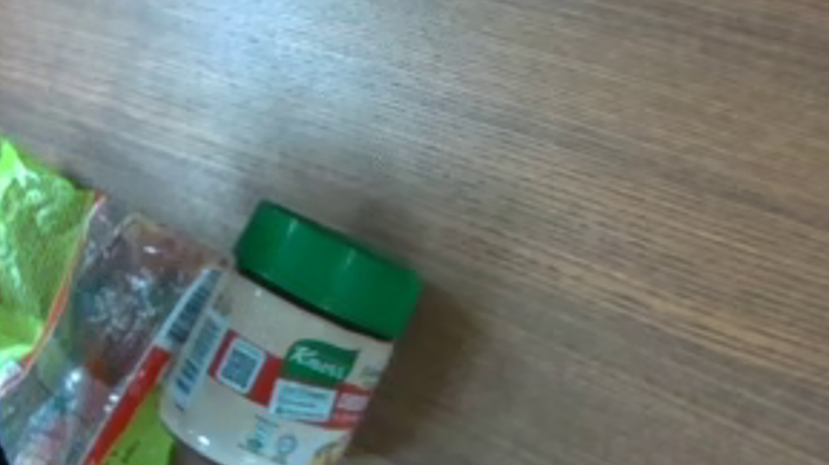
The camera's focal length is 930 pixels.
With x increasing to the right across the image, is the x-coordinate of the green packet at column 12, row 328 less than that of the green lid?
Yes
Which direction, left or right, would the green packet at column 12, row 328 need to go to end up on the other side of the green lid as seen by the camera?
Right
